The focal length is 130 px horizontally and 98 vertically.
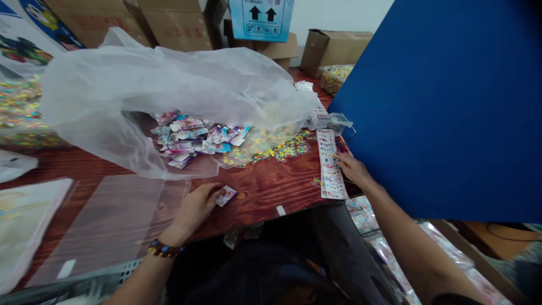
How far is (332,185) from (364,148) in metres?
0.21

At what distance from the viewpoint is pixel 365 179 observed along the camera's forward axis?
34.6 centimetres

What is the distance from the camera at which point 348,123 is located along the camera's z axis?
494 mm

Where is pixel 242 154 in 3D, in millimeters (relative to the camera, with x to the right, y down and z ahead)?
(-105, 15, 446)

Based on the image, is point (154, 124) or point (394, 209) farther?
point (154, 124)

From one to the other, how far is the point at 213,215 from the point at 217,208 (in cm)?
2.3

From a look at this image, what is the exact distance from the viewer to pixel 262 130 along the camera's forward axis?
0.46 meters

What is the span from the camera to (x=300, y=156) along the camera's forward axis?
47.7 cm

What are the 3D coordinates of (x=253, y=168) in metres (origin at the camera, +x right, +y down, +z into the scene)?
(-0.066, 0.075, 0.430)

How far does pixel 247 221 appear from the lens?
1.100 ft

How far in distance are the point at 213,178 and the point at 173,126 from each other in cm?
23.4

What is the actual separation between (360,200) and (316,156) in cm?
24.3

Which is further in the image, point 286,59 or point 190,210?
point 286,59

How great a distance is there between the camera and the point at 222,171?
41.2 centimetres

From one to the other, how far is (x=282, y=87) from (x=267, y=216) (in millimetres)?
569

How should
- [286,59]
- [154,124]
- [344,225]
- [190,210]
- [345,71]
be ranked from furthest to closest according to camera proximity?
[286,59]
[345,71]
[154,124]
[344,225]
[190,210]

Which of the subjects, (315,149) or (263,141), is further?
(315,149)

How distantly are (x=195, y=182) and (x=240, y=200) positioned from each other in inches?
5.87

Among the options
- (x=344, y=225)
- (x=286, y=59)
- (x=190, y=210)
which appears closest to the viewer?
(x=190, y=210)

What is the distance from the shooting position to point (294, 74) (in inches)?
41.38

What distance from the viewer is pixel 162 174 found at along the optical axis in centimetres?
34.8

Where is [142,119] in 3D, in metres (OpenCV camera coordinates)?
(-0.455, -0.149, 0.460)

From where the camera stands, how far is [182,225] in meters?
0.24
